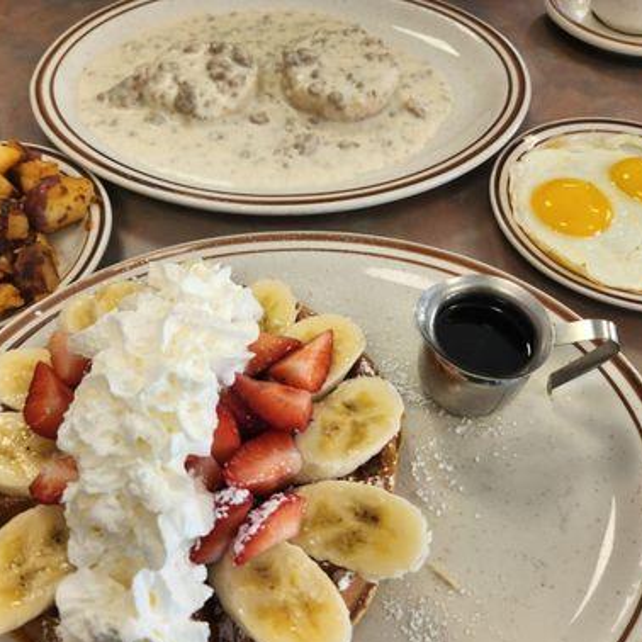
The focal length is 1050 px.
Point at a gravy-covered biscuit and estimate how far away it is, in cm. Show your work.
Location: (192, 80)
Opposite edges: (107, 92), (257, 72)
Size in the image = sqrt((257 - 107)**2 + (92 - 72)**2) = 151 px
Actual size ~ 9.8 cm
Distance = focal length * actual size / size in the image = 1050 * 9.8 / 151 = 68.1 cm
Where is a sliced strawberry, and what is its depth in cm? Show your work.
Location: (46, 401)
Opposite edges: (46, 437), (48, 364)
Size in the image = sqrt((48 - 46)**2 + (437 - 364)**2) = 73 px
Actual size ~ 3.0 cm
Distance = focal length * actual size / size in the image = 1050 * 3.0 / 73 = 43.2 cm
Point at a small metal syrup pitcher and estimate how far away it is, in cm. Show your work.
Location: (489, 388)
Opposite edges: (422, 354), (617, 340)
Size in the image = sqrt((617 - 422)**2 + (354 - 340)**2) = 196 px
Actual size ~ 8.9 cm
Distance = focal length * actual size / size in the image = 1050 * 8.9 / 196 = 47.7 cm
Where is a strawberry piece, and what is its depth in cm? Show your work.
Location: (264, 464)
Opposite edges: (226, 481), (296, 449)
Size in the image = sqrt((296 - 226)**2 + (481 - 449)**2) = 77 px
Actual size ~ 3.1 cm
Distance = focal length * actual size / size in the image = 1050 * 3.1 / 77 = 42.3 cm
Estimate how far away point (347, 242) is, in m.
0.548
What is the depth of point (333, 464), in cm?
43.2
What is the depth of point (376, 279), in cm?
53.9
